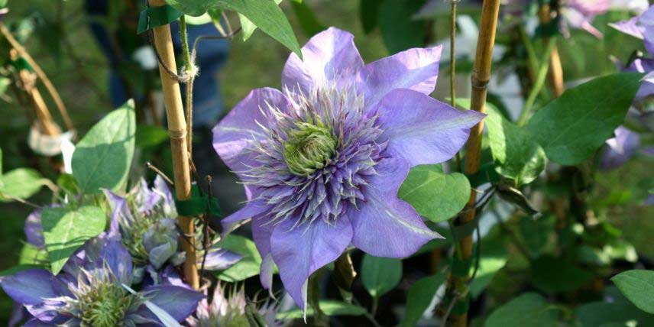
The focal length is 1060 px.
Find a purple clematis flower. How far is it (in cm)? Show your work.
Position in the image: (337, 156)
Edges: (261, 280), (426, 48)
Apparent span = √((426 − 261)² + (280 − 48)²) = 285 px
Real span ≈ 13.7 cm
Depth = focal length × real span / apparent span = 1060 × 13.7 / 285 = 51.0 cm
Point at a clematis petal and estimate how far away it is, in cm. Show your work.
Position in the image: (424, 127)
Edges: (379, 115), (467, 137)
Apparent span = √((467 − 379)² + (137 − 115)²) = 91 px
Real span ≈ 4.2 cm
Depth = focal length × real span / apparent span = 1060 × 4.2 / 91 = 48.9 cm
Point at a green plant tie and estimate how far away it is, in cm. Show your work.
Position in the image: (198, 204)
Edges: (175, 202), (219, 206)
Apparent span = √((219 − 175)² + (206 − 202)²) = 44 px
Real span ≈ 2.3 cm
Depth = focal length × real span / apparent span = 1060 × 2.3 / 44 = 55.4 cm
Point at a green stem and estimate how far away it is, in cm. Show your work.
Position in the image: (189, 85)
Edges: (182, 14), (192, 169)
Apparent span = √((192 − 182)² + (169 − 14)²) = 155 px
Real span ≈ 7.6 cm
Depth = focal length × real span / apparent span = 1060 × 7.6 / 155 = 52.0 cm
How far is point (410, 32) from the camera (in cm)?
82.6
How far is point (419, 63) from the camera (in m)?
0.519
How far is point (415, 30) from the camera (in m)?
0.830
